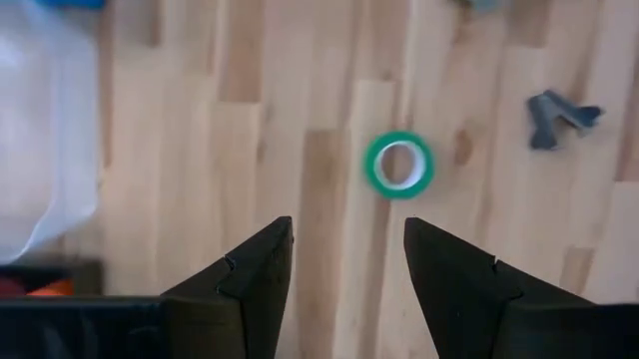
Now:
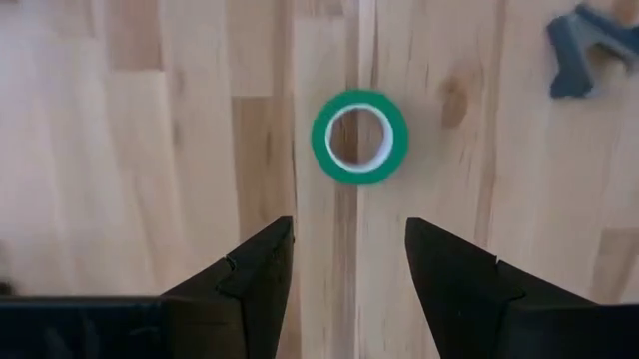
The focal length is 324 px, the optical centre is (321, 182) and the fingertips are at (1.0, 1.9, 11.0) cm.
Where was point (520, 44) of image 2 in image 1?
[509, 111]
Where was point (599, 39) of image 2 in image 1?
[560, 113]
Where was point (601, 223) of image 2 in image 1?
[566, 242]
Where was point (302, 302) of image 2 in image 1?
[340, 293]
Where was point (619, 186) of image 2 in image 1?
[577, 216]
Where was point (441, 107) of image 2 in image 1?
[455, 149]
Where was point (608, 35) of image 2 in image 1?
[566, 111]
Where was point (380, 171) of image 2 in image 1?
[411, 191]
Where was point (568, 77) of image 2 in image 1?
[540, 136]
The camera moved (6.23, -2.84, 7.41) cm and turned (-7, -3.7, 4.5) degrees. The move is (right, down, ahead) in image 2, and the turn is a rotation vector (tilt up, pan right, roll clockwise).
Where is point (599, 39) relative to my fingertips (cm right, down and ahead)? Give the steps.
In image 1: (560, 113)
Lens distortion: small
Corrected for the turn = (560, 113) rotated by (7, 3.7, -4.5) degrees = (596, 44)
Disparity in y = 44 − 39 = 5 px, too small to triangulate
Depth ≈ 19.8 cm
Right of the camera ≈ 17.2 cm
Down from the camera ≈ -8.9 cm
From the fingertips = (right, down, depth) − fingertips = (17.2, -8.9, 19.8) − (1.0, 1.9, 11.0) = (16.2, -10.8, 8.8) cm
Between the fingers? no
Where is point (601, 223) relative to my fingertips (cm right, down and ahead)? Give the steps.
In image 1: (566, 242)
Lens distortion: small
Corrected for the turn = (566, 242) rotated by (7, 3.7, -4.5) degrees = (600, 183)
Disparity in y = 183 − 223 = -40 px
Pixels from centre = 183 − 182 = 1 px
Depth = (focal length × move down − pixels from centre × move ahead) / disparity = (324 × (-2.84) − 1 × 7.41) / (-40) = (-920.16 − 7.41) / (-40) = -927.57 / (-40) = 23.2 cm
Right of the camera ≈ 20.3 cm
Down from the camera ≈ 3.0 cm
From the fingertips = (right, down, depth) − fingertips = (20.3, 3.0, 23.2) − (1.0, 1.9, 11.0) = (19.3, 1.1, 12.2) cm
Between the fingers? no
